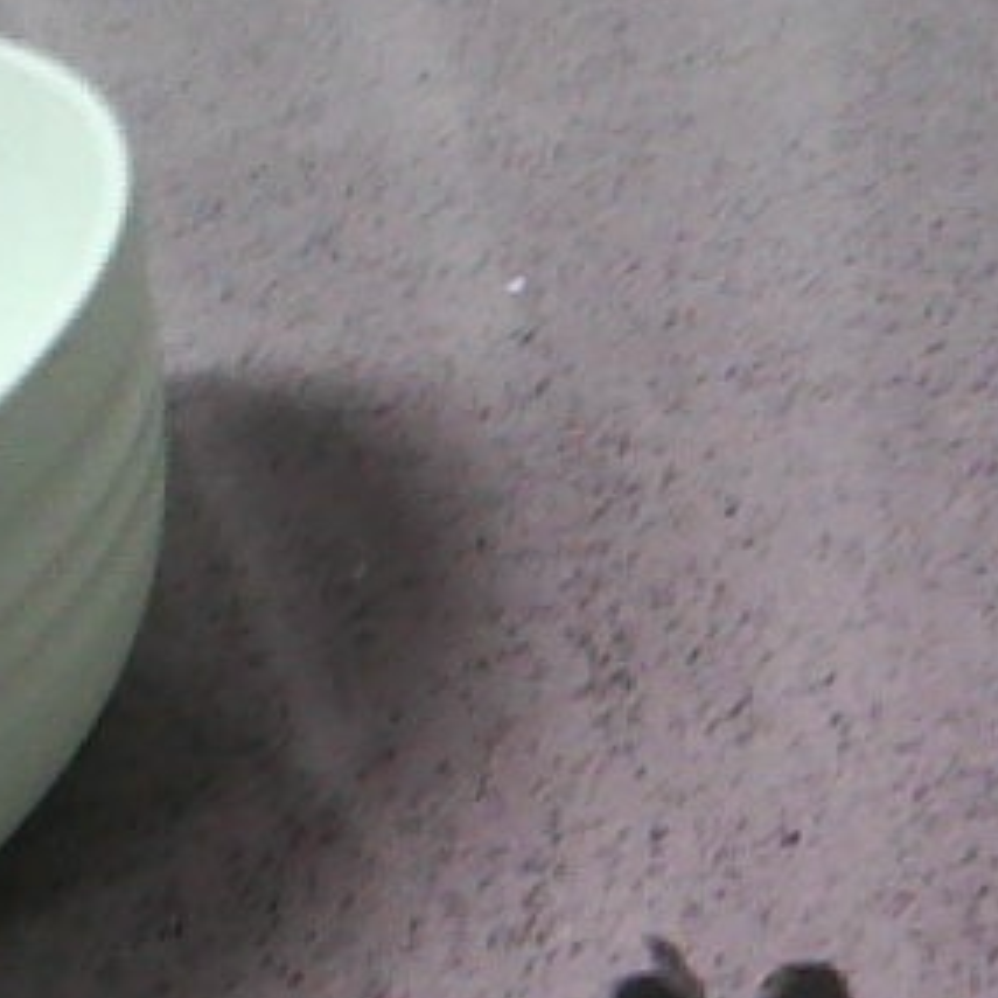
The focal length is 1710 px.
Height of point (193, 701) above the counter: 0 centimeters
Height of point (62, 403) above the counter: 9 centimeters
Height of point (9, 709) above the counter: 6 centimeters
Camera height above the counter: 20 centimeters
